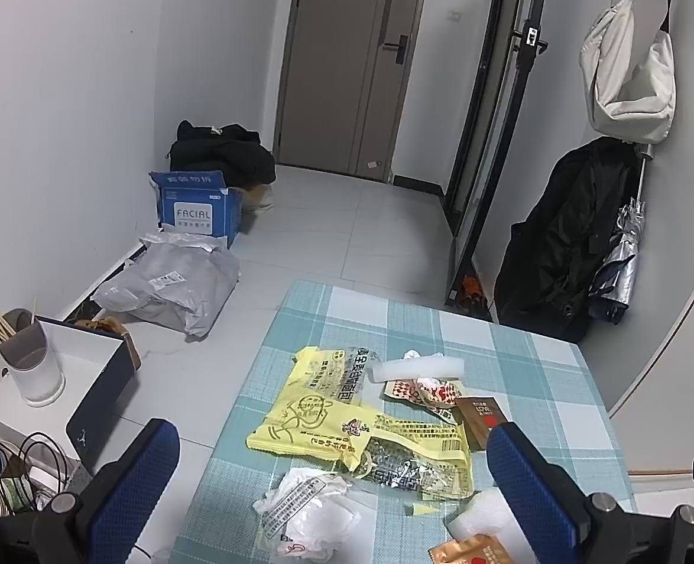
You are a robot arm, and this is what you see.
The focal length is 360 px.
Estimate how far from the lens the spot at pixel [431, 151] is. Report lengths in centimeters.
242.8
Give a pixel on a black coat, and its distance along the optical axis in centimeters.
[561, 240], 56.7 cm
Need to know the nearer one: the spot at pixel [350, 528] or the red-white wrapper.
spot at pixel [350, 528]
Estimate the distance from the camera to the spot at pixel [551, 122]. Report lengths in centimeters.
88.4
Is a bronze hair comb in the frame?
No.
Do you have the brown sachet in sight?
Yes.
